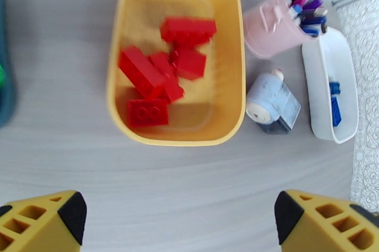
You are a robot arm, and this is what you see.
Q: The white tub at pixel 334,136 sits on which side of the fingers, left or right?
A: That's right.
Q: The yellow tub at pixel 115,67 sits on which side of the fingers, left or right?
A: That's left.
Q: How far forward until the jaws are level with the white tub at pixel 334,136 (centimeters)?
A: Around 22.2 cm to go.
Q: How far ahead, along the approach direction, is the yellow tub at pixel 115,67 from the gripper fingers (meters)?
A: Close to 0.156 m.
